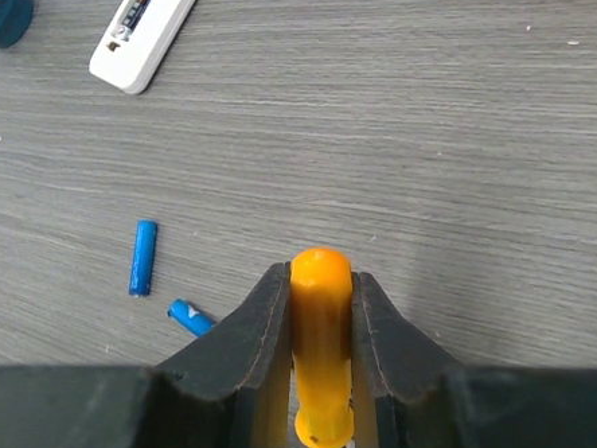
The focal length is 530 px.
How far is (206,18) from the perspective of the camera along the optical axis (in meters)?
0.34

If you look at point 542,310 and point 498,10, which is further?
point 498,10

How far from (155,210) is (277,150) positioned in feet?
0.28

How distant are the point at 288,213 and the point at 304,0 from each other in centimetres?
12.7

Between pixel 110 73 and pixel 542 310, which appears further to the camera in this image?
pixel 110 73

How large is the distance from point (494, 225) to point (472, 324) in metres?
0.04

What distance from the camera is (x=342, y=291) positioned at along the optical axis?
0.12 metres

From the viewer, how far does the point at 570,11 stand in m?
0.23

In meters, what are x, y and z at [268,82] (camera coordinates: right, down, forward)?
(-0.017, -0.080, 0.299)

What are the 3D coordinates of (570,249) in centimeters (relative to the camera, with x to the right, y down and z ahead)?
(10.9, 1.0, 20.4)

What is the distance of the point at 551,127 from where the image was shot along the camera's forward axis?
21.8 centimetres

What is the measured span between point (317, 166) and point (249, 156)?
0.144 ft

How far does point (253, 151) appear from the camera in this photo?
0.959 ft

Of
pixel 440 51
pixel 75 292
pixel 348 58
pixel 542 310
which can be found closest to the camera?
pixel 542 310

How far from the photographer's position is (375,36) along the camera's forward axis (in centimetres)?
27.2

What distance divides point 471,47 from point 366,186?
8.3 centimetres

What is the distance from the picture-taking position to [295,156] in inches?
10.96

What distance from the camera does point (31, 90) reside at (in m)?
0.41

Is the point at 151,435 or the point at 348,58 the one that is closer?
the point at 151,435

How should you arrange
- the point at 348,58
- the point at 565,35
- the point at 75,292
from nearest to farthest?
the point at 565,35
the point at 348,58
the point at 75,292

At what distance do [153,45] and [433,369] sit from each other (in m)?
0.31

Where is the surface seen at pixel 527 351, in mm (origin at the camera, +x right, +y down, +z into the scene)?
(91, 51, 203)

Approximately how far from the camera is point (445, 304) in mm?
223
